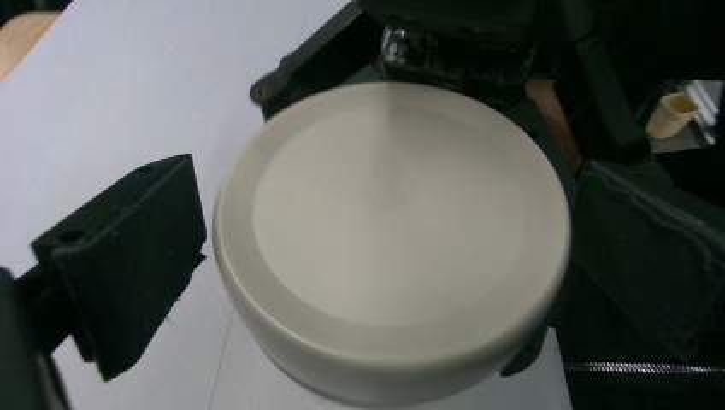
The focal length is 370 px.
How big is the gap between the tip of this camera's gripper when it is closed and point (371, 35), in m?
0.067

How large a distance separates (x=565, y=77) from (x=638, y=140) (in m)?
0.030

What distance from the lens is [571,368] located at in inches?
8.30

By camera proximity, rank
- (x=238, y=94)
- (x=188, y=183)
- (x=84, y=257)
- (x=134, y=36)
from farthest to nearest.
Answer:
(x=134, y=36)
(x=238, y=94)
(x=188, y=183)
(x=84, y=257)

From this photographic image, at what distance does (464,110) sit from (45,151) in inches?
15.11

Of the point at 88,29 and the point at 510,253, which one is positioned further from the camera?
the point at 88,29

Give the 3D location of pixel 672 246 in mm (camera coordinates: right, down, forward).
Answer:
(53, 7, 62)

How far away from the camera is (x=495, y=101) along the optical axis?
124mm

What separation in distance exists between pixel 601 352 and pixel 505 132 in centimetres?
18.9

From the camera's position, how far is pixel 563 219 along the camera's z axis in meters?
0.075

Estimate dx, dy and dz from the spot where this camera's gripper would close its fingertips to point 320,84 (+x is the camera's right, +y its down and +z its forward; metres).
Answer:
(-0.021, -0.042, 0.036)

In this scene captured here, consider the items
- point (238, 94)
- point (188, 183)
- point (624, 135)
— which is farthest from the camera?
point (238, 94)

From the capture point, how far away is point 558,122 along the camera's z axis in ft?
0.438

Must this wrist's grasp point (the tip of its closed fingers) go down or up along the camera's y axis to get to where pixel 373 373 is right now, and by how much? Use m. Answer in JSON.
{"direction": "down", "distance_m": 0.032}

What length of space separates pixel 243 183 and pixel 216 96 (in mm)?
313

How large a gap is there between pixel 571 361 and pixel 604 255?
173 mm

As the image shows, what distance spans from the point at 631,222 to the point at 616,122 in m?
0.060

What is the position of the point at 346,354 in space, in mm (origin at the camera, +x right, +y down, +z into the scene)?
(-3, 25, 61)

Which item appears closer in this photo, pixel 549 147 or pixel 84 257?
pixel 84 257

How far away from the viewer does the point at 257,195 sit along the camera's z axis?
8.0 cm

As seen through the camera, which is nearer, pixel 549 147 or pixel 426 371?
pixel 426 371

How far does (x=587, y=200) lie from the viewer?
0.254 feet

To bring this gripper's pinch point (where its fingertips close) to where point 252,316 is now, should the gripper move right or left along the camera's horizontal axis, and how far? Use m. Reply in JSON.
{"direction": "left", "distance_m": 0.025}

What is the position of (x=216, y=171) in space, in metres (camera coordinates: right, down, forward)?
(-0.120, -0.028, 0.303)

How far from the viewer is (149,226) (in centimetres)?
7.1

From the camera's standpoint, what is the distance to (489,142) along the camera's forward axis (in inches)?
3.41

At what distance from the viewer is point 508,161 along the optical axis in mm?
83
